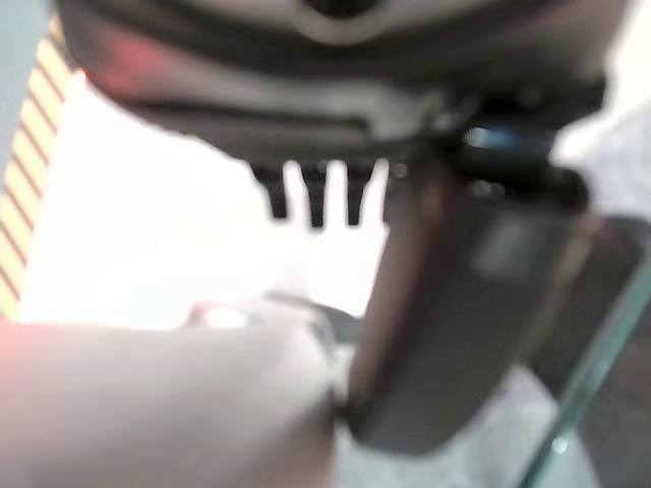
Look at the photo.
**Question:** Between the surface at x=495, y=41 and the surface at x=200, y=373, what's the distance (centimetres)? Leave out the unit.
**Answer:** 7.9

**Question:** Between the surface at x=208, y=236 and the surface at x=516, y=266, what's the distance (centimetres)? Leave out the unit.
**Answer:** 49.5

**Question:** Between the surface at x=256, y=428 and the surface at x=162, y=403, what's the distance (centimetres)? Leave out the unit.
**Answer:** 2.1

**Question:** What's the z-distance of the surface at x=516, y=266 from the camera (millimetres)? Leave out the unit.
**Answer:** 42

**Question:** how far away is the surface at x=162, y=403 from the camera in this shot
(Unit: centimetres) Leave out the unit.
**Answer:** 6.1

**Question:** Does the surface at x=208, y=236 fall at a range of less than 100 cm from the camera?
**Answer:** yes

